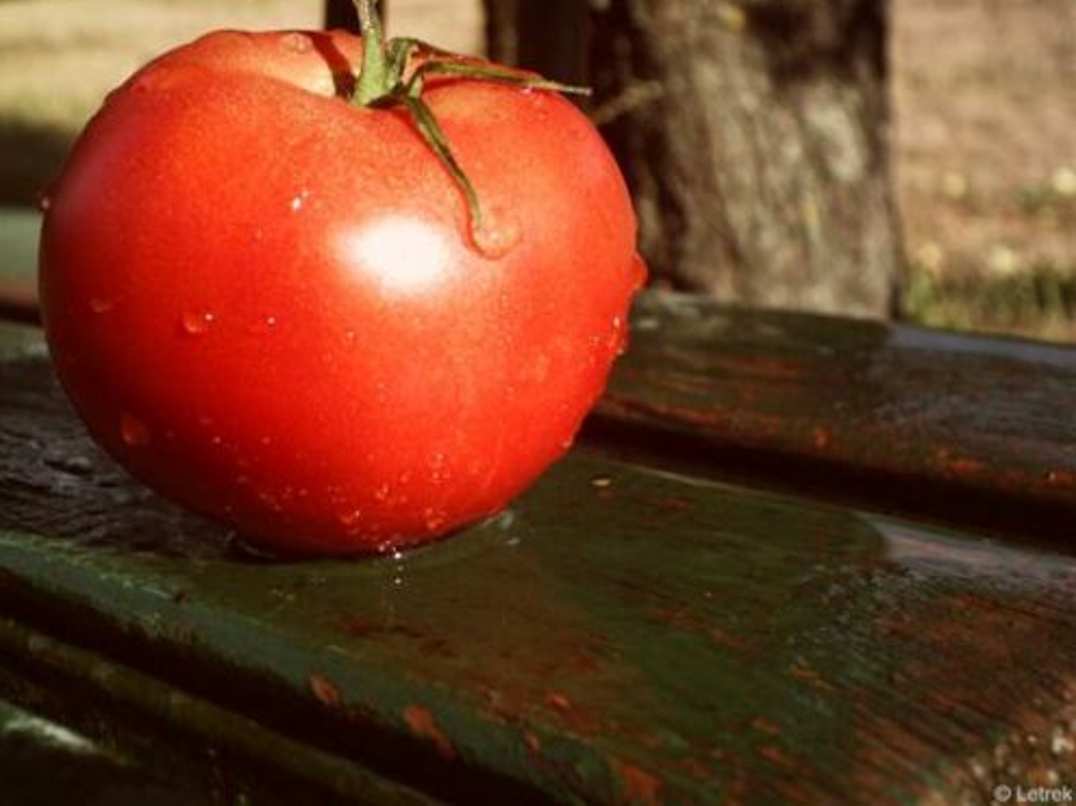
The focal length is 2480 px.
| gripper opening for the red tomato seen at (x=331, y=290) (cm) | 7 |
